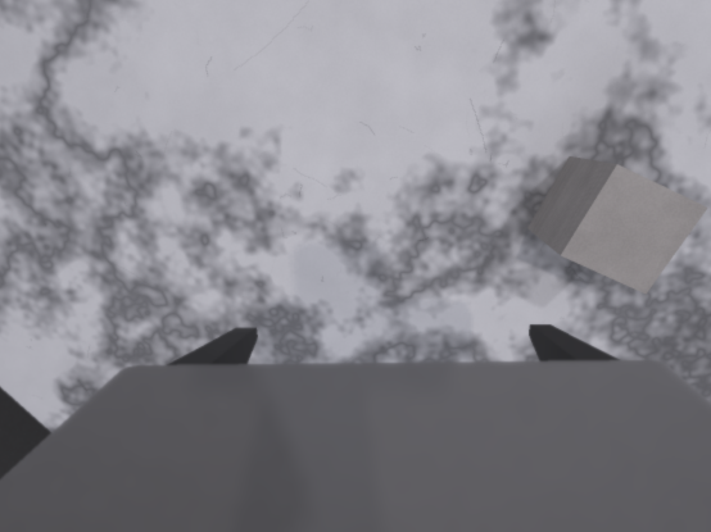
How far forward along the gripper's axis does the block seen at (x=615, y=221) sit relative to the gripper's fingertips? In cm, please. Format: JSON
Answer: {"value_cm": 4.1}
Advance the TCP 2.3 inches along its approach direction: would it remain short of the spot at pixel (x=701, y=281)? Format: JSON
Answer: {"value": true}
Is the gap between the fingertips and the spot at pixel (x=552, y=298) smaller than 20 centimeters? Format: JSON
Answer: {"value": true}
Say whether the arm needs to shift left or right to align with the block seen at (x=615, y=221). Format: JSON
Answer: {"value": "right"}
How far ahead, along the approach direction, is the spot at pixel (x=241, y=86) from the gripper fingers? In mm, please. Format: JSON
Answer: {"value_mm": 93}
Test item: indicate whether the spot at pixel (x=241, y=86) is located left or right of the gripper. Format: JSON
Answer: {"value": "left"}
